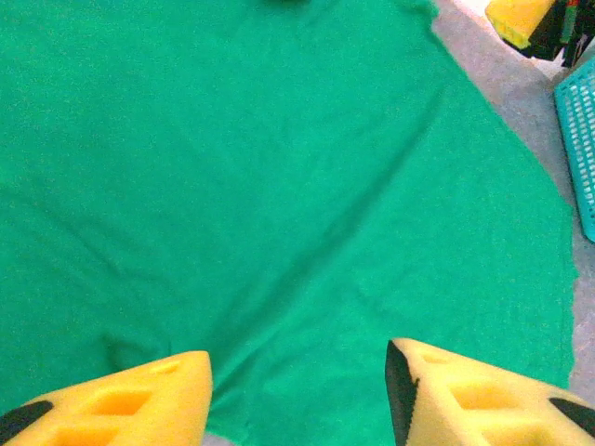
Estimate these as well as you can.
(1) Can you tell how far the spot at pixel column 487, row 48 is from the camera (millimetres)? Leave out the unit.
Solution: 531
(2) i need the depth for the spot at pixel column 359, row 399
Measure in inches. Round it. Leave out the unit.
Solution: 10
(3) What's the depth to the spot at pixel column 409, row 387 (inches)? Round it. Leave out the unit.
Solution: 3
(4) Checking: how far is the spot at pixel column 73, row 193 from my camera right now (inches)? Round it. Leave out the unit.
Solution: 7
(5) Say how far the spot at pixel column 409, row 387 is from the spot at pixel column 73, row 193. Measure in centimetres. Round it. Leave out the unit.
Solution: 19
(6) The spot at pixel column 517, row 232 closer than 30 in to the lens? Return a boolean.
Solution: true
